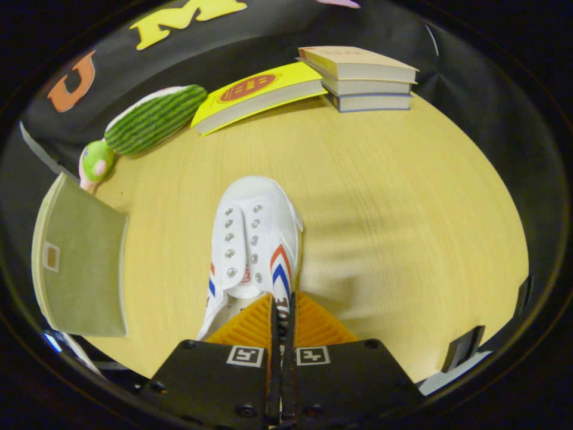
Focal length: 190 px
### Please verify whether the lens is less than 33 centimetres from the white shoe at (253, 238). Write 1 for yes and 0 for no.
1

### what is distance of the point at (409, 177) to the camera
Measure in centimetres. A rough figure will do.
22 centimetres

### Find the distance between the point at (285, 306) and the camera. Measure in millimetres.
123 millimetres

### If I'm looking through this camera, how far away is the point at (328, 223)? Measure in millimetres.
211 millimetres

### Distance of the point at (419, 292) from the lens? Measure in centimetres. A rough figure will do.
15 centimetres

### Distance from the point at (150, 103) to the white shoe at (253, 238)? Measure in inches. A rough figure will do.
17 inches

